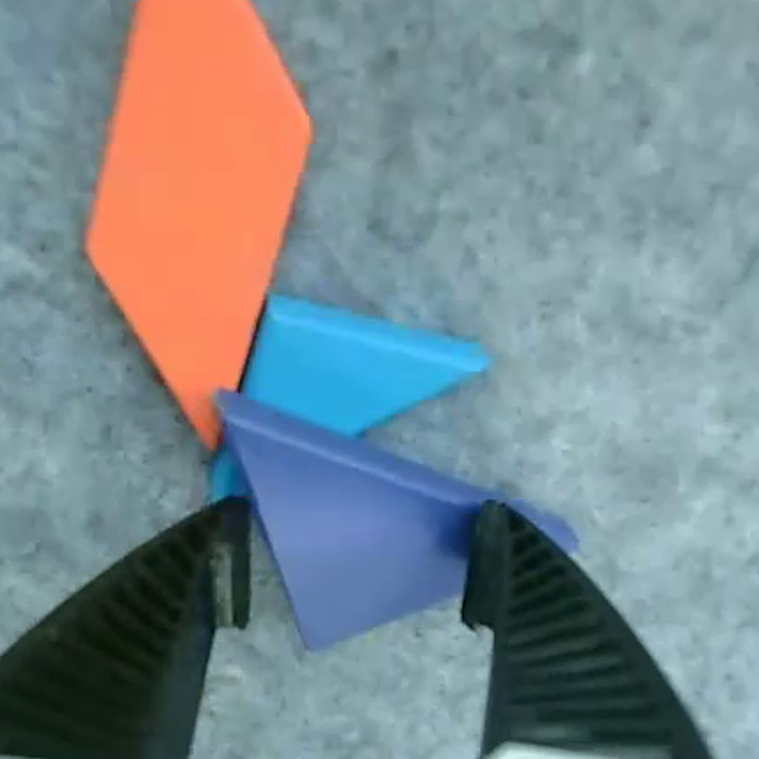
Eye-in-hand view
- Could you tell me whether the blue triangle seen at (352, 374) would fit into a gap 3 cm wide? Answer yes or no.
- Yes
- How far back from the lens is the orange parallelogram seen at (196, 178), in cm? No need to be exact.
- I'd say 11 cm.
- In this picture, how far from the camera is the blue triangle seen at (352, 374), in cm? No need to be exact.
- About 11 cm.
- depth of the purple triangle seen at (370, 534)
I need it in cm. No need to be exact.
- 12 cm from the camera.
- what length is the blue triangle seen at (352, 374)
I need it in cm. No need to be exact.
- It comes to about 3 cm.
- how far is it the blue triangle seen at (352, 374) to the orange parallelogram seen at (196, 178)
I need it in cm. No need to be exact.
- Around 3 cm, point to point.
